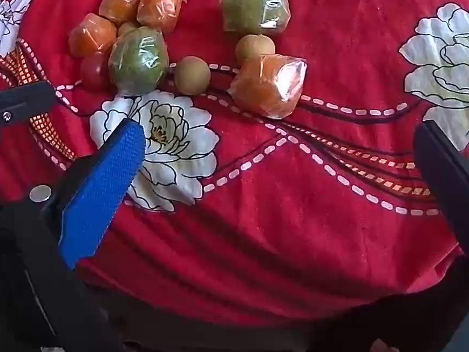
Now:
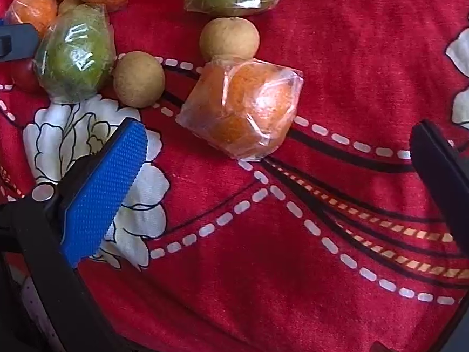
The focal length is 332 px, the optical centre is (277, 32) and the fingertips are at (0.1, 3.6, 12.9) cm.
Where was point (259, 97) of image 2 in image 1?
[281, 74]
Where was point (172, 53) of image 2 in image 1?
[214, 59]
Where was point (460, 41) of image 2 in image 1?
[408, 44]
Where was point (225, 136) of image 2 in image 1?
[260, 97]
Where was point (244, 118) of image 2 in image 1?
[273, 83]
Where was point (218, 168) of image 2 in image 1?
[252, 127]
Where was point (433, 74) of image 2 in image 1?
[391, 65]
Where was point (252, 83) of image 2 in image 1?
[276, 66]
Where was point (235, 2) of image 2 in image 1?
[260, 24]
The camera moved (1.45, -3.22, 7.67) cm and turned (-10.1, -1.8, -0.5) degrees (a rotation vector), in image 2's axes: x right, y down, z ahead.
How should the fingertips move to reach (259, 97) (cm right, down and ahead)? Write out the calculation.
Match in image 1: (281, 74)
Lens distortion: small
Corrected for the turn = (281, 74) rotated by (10.1, 1.8, 0.5) degrees = (291, 15)
Disparity in y = 15 − 97 = -82 px
Pixels from centre = 15 − 32 = -17 px
Depth = (focal length × move down − pixels from centre × move ahead) / disparity = (332 × (-3.22) − (-17) × 7.67) / (-82) = (-1069.04 − (-130.39)) / (-82) = -938.65 / (-82) = 11.4 cm
Right of the camera = (x − centre x) × depth / focal length = (259 − 277) × 11.4 / 332 = -0.6 cm
Down from the camera = (y − centre y) × depth / focal length = (97 − 32) × 11.4 / 332 = 2.2 cm
From the fingertips = (right, down, depth) − fingertips = (-0.6, 2.2, 11.4) − (0.1, 3.6, 12.9) = (-0.7, -1.4, -1.5) cm
Between the fingers? maybe
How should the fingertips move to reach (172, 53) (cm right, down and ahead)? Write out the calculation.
Match in image 1: (214, 59)
Lens distortion: small
Corrected for the turn = (214, 59) rotated by (10.1, 1.8, 0.5) degrees = (225, 0)
Disparity in x = 225 − 172 = 53 px
Pixels from centre = 225 − 277 = -52 px
Depth = (focal length × move right − pixels from centre × move ahead) / disparity = (332 × 1.45 − (-52) × 7.67) / 53 = (481.4 − (-398.84)) / 53 = 880.24 / 53 = 16.6 cm
Right of the camera ≈ -5.5 cm
Down from the camera ≈ 1.1 cm
From the fingertips = (right, down, depth) − fingertips = (-5.5, 1.1, 16.6) − (0.1, 3.6, 12.9) = (-5.6, -2.5, 3.7) cm
Between the fingers? no
